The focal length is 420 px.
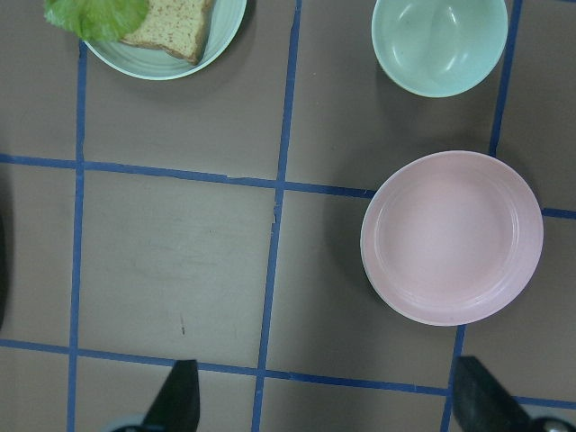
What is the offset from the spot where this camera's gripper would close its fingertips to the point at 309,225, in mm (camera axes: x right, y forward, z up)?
(9, 341, 46)

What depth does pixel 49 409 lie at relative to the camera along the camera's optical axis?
1.777 ft

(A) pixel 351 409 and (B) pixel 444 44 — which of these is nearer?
(B) pixel 444 44

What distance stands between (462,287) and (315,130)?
25.8 cm

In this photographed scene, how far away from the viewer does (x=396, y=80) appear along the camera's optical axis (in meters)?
0.43

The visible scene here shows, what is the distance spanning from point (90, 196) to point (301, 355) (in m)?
0.33

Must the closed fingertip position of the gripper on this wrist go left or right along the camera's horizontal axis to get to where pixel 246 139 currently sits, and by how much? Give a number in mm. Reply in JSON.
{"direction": "left", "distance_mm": 66}

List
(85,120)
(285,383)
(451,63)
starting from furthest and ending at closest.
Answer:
(285,383) → (85,120) → (451,63)

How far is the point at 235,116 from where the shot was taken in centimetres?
48.6

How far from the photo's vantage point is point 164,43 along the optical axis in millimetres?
446

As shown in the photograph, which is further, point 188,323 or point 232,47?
point 188,323

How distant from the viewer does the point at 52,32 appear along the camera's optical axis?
478mm

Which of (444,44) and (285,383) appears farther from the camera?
(285,383)

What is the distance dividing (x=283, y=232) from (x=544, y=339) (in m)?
0.35

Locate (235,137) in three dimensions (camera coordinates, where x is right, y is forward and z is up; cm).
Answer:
(-6.7, 48.9, 9.2)

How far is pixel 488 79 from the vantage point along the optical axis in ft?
1.56

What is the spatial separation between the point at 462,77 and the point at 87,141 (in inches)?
17.03

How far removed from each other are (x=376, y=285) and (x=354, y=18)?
1.001ft

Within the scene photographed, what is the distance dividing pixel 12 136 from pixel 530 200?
607 mm

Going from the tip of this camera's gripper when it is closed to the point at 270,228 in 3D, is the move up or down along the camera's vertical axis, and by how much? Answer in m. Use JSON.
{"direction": "up", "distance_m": 0.043}

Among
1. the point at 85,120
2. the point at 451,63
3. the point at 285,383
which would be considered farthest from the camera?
the point at 285,383

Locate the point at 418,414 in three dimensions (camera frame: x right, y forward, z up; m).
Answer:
(0.162, 0.531, -0.254)

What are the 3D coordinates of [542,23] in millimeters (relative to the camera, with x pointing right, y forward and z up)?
(282, 466, 216)

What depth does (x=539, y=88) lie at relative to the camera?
0.48 m

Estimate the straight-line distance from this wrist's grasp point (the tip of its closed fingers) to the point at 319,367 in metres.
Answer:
0.39

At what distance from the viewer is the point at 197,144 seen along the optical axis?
49.1 centimetres

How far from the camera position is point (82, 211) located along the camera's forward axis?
50.6 cm
